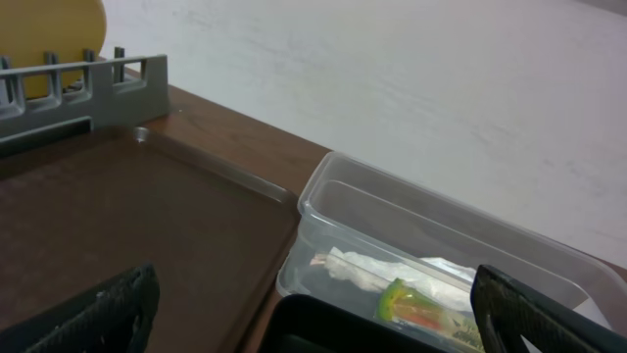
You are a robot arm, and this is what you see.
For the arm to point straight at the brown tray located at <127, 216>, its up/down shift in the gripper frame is 10.0 centimeters down.
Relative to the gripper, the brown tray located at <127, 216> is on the left.
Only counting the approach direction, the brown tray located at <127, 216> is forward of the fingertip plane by 20.1 centimeters.
